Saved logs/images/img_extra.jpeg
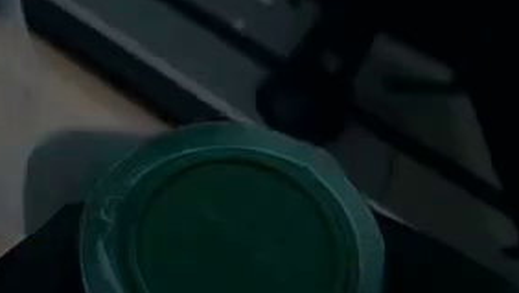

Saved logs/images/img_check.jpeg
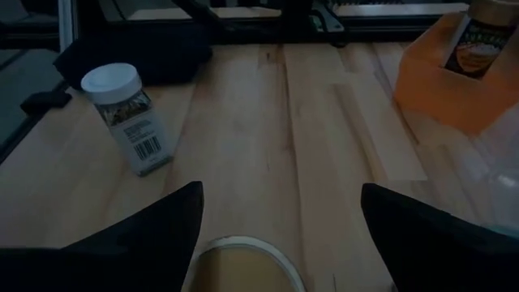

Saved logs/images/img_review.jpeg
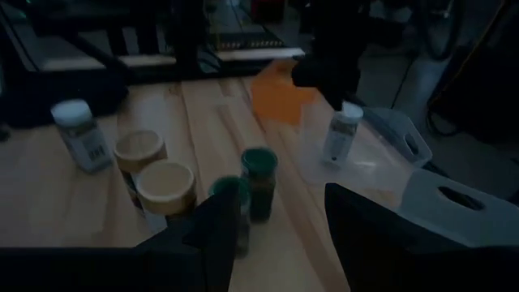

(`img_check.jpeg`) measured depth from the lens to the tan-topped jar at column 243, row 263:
110 mm.
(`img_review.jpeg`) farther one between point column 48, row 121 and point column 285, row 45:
Point column 285, row 45.
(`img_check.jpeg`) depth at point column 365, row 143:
308 mm.
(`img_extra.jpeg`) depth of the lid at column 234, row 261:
89 mm.
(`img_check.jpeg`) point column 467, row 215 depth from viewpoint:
243 mm.
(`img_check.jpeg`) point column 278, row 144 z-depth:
310 mm.
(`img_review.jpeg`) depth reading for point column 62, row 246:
325 mm.
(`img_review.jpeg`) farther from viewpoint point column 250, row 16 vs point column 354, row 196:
Point column 250, row 16.
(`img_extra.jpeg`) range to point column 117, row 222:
89 mm.
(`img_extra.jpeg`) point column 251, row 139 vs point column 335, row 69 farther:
Point column 335, row 69.
